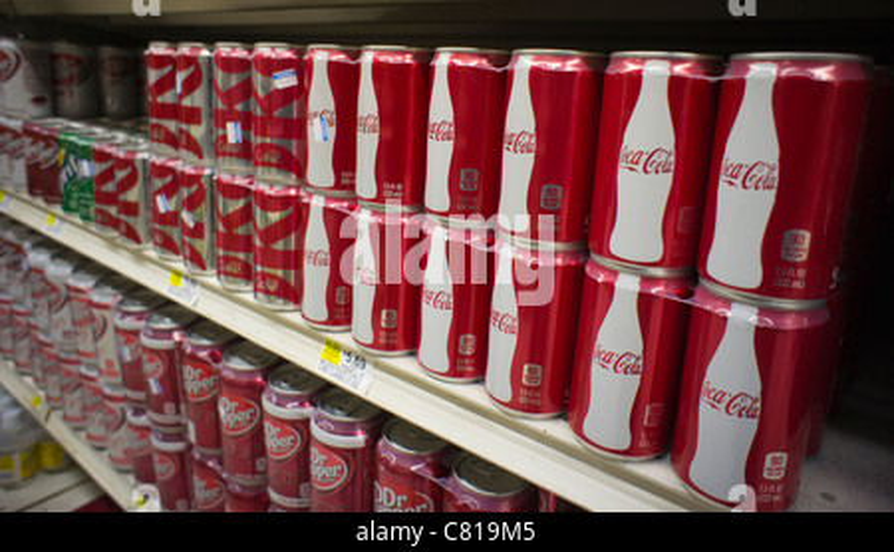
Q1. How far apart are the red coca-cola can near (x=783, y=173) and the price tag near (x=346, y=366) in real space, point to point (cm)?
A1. Straight line: 32.1 cm.

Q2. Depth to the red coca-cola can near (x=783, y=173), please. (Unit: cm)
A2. About 37.9 cm from the camera.

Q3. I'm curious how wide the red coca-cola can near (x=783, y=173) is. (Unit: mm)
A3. Approximately 66 mm.

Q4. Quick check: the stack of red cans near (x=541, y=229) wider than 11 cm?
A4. No.

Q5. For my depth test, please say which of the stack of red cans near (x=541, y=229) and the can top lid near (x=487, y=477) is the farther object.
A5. The can top lid lies farther out.

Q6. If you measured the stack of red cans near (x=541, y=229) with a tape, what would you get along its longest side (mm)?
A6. I make the stack of red cans near (x=541, y=229) about 203 mm.

